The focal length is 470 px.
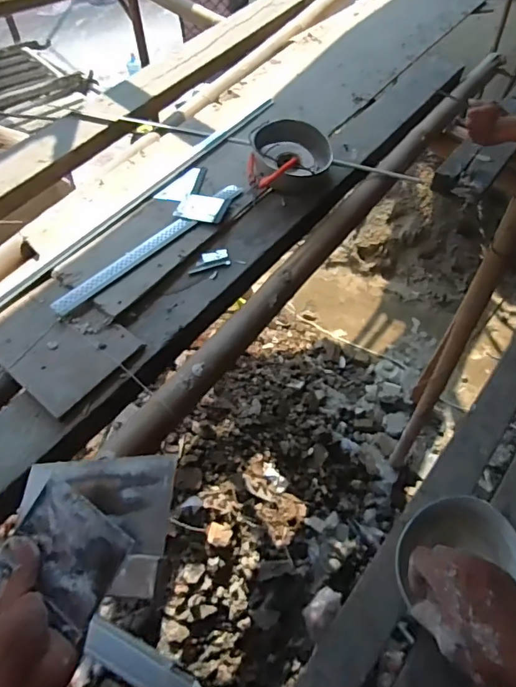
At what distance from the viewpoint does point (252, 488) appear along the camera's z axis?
7.117 feet

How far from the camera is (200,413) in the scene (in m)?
2.19

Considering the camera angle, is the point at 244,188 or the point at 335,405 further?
the point at 335,405

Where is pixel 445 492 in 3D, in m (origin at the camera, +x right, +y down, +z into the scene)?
(0.276, 0.212, 0.688)

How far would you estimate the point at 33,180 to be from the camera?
3.819 feet

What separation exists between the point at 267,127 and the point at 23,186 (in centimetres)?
59.1

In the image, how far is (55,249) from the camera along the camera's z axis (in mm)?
1031

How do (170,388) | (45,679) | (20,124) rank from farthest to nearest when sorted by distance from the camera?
(20,124)
(170,388)
(45,679)

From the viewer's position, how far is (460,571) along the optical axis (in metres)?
0.41

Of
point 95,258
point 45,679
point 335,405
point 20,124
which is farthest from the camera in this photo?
point 335,405

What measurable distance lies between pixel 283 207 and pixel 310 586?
1756 millimetres

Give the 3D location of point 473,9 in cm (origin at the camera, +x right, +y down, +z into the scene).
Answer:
(86.1, -135.3, 159.5)

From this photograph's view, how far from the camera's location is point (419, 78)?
4.241ft

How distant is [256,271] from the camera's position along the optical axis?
3.312 ft

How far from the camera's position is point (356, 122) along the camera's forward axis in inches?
47.57

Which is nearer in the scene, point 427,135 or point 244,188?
point 244,188

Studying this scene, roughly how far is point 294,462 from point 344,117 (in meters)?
1.66

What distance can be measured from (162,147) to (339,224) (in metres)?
0.50

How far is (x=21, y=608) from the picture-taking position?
18.18 inches

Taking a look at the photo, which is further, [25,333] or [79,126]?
[79,126]

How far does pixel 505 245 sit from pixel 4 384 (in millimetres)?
1272

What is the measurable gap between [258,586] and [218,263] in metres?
1.61

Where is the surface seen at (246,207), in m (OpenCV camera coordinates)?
(-0.024, -0.312, 1.038)
